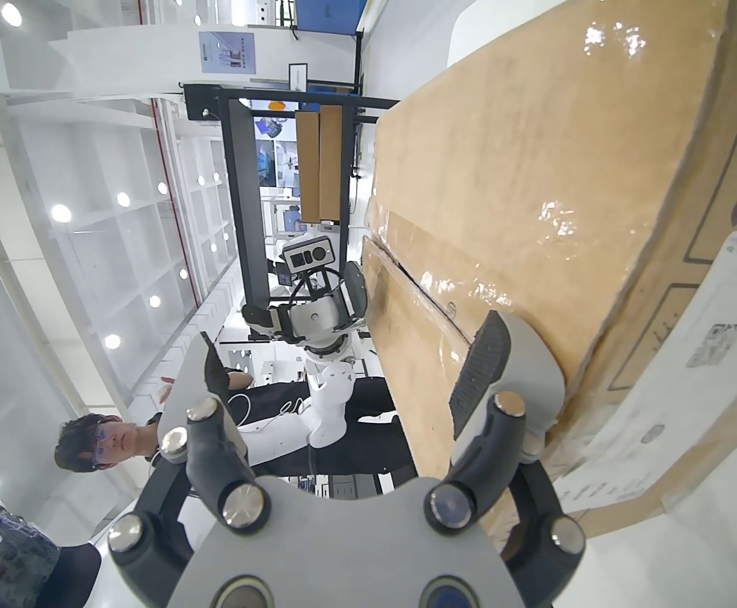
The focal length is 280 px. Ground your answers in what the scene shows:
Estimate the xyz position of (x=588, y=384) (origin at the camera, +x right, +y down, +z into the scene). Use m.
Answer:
(0.075, 0.025, 0.086)

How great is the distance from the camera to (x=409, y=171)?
7.73 inches

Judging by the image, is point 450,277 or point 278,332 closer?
point 450,277

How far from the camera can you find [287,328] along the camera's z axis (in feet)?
1.007

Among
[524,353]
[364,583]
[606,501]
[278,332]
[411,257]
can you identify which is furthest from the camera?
[278,332]

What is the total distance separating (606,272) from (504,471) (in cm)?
6.5

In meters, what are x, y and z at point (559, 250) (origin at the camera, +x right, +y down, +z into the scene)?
(0.072, -0.020, 0.095)

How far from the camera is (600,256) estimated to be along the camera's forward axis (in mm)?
80

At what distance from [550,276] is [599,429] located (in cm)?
5.6

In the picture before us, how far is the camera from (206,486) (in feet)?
0.202

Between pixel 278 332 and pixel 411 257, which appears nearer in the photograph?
pixel 411 257

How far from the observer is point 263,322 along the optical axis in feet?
0.903

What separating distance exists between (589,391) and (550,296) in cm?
3.3

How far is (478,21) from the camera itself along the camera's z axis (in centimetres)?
35.7

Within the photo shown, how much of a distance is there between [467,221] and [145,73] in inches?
179.95

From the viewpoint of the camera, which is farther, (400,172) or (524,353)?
(400,172)

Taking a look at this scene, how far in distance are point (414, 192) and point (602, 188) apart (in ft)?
0.408

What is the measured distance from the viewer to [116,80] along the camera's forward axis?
2.911 meters

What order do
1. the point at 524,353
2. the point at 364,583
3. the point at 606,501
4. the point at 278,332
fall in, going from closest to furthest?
the point at 364,583, the point at 524,353, the point at 606,501, the point at 278,332

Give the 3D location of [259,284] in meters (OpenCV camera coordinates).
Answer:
(-0.349, -0.074, 0.991)

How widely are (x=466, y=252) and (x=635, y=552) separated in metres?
0.289

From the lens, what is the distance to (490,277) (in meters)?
0.118

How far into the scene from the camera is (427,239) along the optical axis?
0.568 ft
